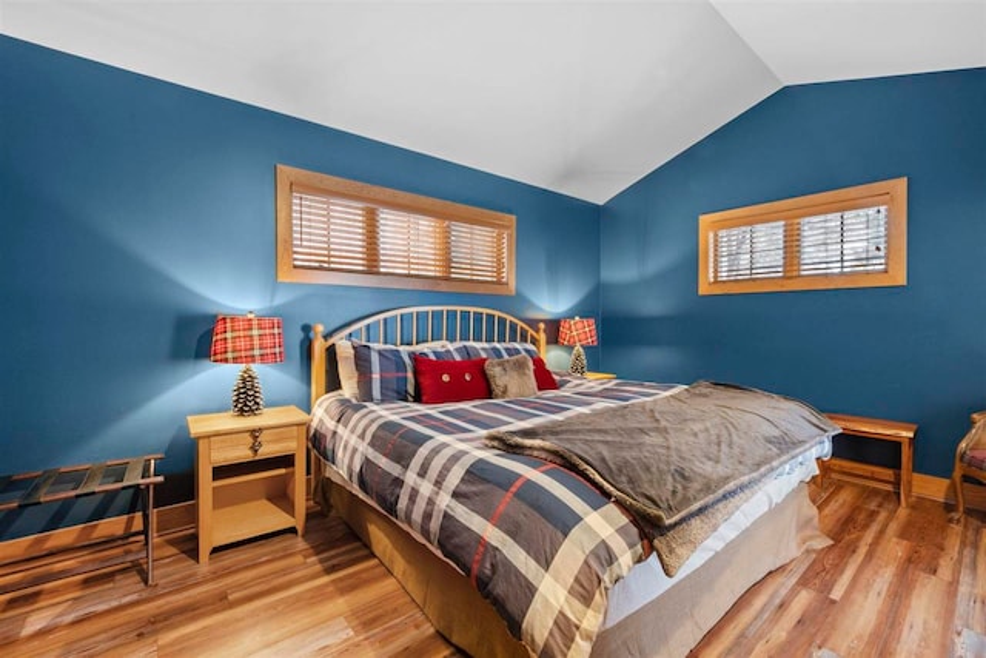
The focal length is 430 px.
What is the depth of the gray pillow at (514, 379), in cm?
275.2
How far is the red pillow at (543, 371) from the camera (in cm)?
304.9
